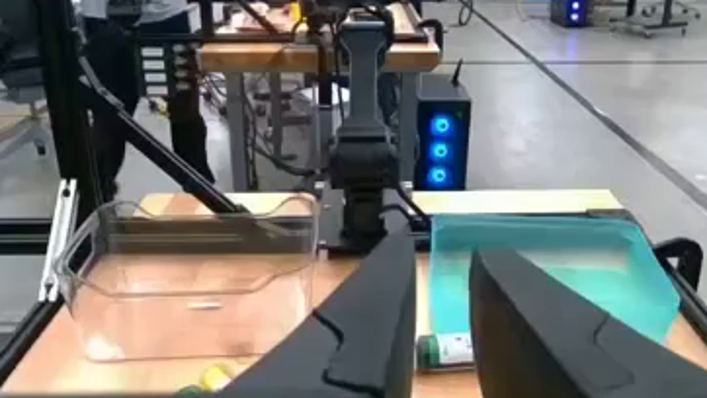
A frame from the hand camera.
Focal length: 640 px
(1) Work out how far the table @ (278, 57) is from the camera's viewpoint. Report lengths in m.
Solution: That's 1.967 m.
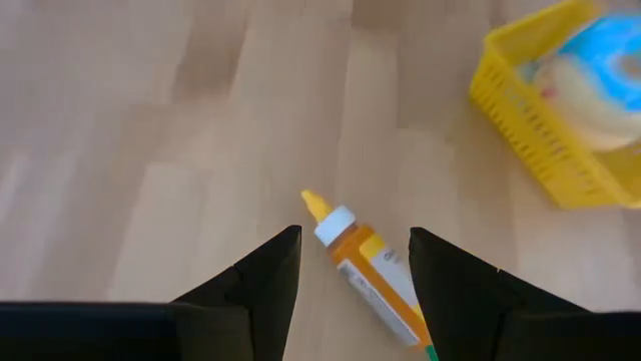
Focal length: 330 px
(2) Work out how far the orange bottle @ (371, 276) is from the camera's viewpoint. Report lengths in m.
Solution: That's 0.195 m.
